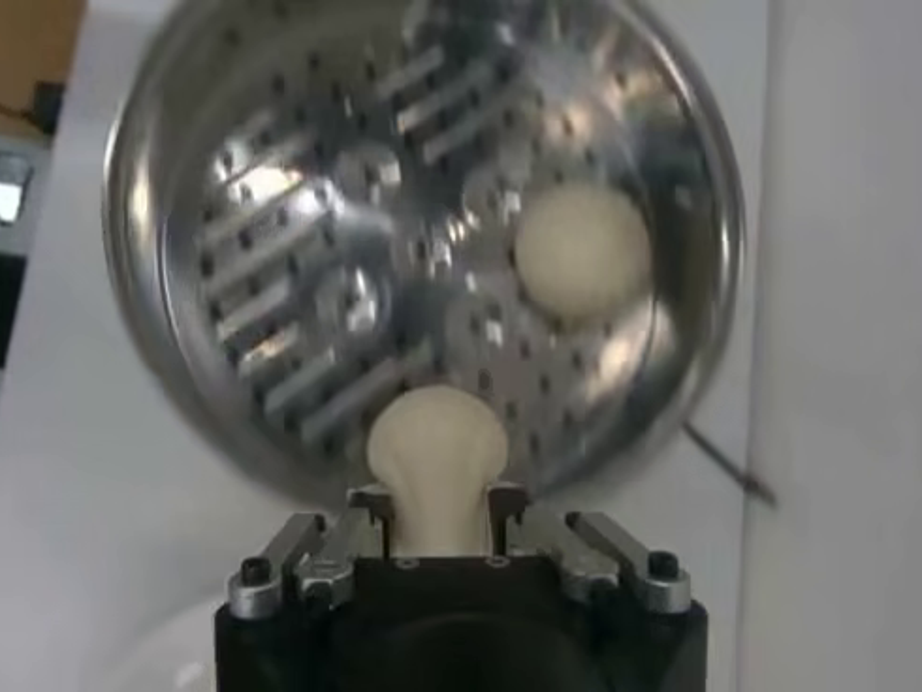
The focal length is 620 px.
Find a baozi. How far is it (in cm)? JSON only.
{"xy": [578, 249], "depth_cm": 33.1}
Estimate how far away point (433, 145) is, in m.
0.353
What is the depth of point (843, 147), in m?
0.478
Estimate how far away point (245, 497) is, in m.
0.465
